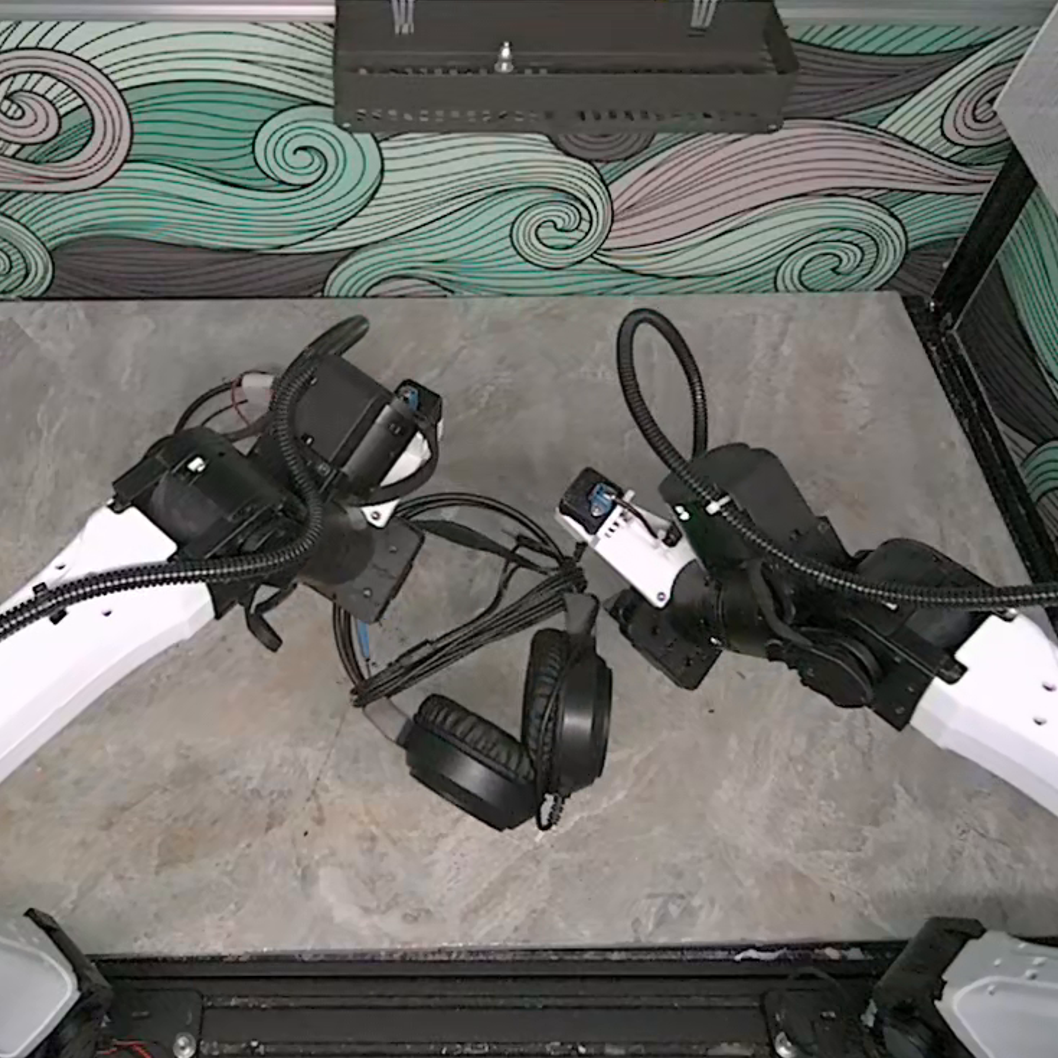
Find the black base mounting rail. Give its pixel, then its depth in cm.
(461, 1055), 76.1 cm
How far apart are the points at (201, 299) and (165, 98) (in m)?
0.27
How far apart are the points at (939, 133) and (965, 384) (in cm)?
30.7
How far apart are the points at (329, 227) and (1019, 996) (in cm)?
91.9
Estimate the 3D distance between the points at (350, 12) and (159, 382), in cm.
45.7
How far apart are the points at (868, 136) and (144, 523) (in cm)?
95.9
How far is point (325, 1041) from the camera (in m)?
0.76
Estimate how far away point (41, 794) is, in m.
0.87
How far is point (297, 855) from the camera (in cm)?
84.0
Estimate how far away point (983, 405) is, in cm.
122.8
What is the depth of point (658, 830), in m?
0.85
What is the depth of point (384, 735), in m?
0.69
